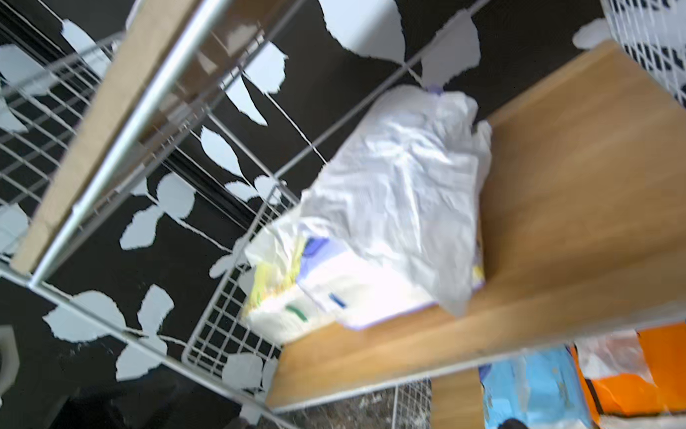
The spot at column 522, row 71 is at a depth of 12.5 in.
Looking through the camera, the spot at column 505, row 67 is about 12.7 in away.
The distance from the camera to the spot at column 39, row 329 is 21.4 in.
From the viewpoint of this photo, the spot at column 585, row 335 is 4.6 in away.
